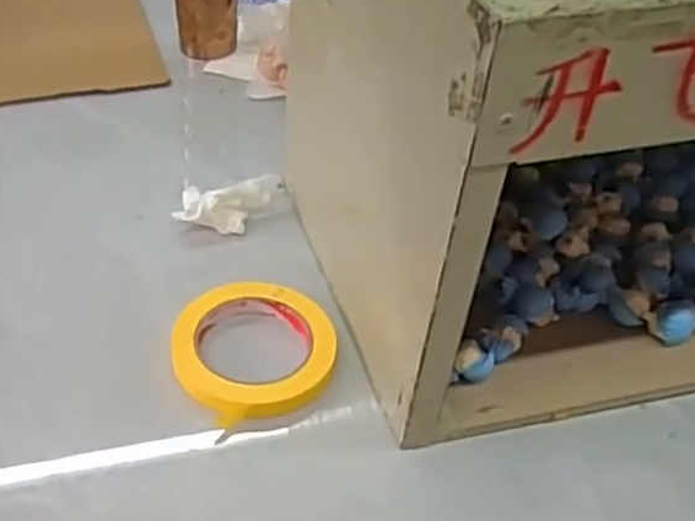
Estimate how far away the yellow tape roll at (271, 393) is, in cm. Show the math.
Endpoints: (169, 353), (337, 353)
Real size ~ 11.5 cm
Size in the image = 337 - 169 = 168 px
Focal length ~ 830 px
Depth = focal length * real size / size in the image = 830 * 11.5 / 168 = 56.8 cm
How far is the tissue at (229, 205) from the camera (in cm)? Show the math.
Endpoints: (172, 216), (287, 200)
Real size ~ 9.4 cm
Size in the image = sqrt((287 - 172)**2 + (216 - 200)**2) = 116 px
Depth = focal length * real size / size in the image = 830 * 9.4 / 116 = 67.3 cm
